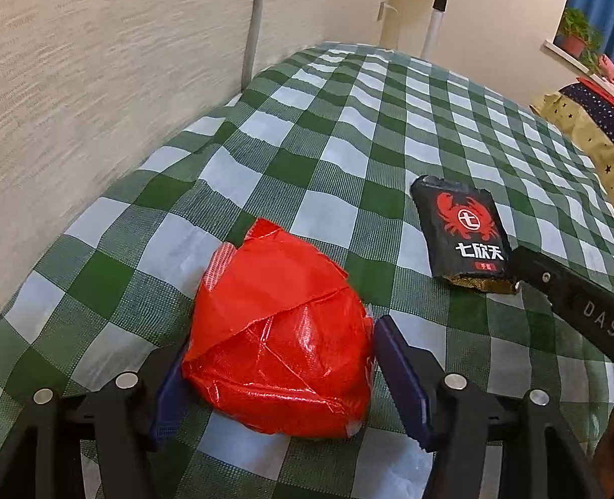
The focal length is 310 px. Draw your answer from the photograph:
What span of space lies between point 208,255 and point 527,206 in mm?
243

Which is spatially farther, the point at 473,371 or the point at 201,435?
the point at 473,371

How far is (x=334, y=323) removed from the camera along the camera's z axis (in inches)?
4.00

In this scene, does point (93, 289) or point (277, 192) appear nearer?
point (93, 289)

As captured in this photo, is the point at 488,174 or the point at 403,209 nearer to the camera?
the point at 403,209

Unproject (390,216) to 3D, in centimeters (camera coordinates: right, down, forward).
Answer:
(4.8, -1.9, 17.4)

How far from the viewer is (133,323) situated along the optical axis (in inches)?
4.01

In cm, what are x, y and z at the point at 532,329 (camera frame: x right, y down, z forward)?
(13.5, 4.8, 14.4)

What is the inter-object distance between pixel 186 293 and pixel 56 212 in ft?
0.31

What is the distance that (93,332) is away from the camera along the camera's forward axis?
98mm

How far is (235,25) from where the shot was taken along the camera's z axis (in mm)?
206

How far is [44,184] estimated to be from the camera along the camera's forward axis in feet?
0.36

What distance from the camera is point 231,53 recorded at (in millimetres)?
223

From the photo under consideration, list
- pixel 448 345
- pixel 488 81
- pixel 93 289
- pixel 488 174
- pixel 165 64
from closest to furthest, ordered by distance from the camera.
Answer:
pixel 93 289, pixel 448 345, pixel 165 64, pixel 488 174, pixel 488 81

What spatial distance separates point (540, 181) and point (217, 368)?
0.33 metres

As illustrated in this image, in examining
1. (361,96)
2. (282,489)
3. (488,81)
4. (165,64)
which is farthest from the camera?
(488,81)

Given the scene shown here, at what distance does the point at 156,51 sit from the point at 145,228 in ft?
0.39

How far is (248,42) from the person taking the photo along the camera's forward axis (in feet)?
0.78

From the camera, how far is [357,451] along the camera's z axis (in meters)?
0.10

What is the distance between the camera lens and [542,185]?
23.7 centimetres

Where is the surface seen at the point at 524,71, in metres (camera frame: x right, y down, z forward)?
(1.027, -0.814, 0.991)

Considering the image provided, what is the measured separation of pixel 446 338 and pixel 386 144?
15.4cm

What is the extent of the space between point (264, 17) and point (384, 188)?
214 mm
